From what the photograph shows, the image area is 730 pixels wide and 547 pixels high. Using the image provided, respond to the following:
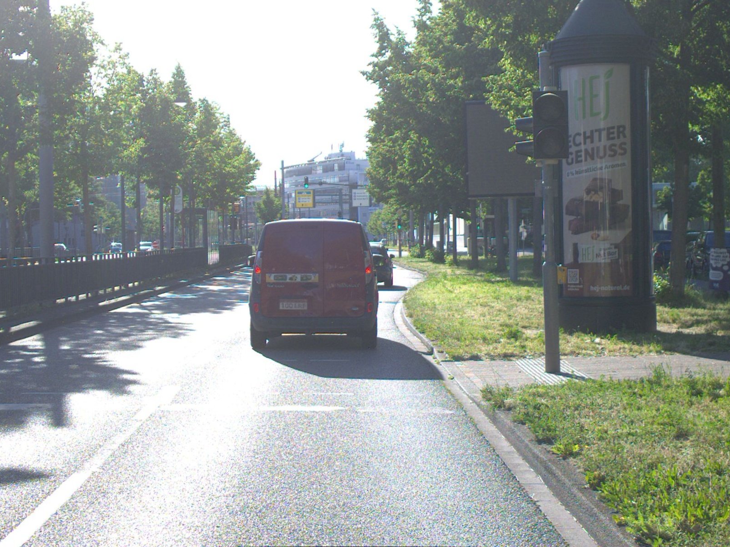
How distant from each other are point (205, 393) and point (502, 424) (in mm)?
4039

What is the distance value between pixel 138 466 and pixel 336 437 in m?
2.13

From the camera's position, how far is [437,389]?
16.6 m

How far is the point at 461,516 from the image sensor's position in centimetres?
910

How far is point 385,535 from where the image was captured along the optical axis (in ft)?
27.7

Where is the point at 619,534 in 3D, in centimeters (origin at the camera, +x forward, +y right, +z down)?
(797, 130, 132)

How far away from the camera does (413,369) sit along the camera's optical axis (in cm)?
1895

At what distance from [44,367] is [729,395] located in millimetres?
8752

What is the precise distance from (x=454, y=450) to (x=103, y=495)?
3221 mm

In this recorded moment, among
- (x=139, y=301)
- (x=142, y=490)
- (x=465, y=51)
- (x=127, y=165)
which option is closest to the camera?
(x=142, y=490)

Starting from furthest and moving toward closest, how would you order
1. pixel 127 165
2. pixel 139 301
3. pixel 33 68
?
1. pixel 127 165
2. pixel 139 301
3. pixel 33 68

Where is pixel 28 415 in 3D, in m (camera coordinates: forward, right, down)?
(13.98, -3.02, 1.27)

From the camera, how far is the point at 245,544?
815cm

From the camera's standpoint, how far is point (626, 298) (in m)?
23.0

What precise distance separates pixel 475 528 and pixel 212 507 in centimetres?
160

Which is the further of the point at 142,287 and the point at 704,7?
the point at 142,287

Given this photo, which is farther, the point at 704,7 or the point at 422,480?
the point at 704,7

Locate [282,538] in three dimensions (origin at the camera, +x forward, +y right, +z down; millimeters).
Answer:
(8387, -444, 1414)

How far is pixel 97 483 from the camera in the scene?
10192mm

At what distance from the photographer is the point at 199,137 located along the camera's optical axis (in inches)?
1926

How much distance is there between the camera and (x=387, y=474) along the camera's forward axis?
35.0 ft

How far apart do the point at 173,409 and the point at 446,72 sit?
3803cm

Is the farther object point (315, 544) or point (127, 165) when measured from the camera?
point (127, 165)
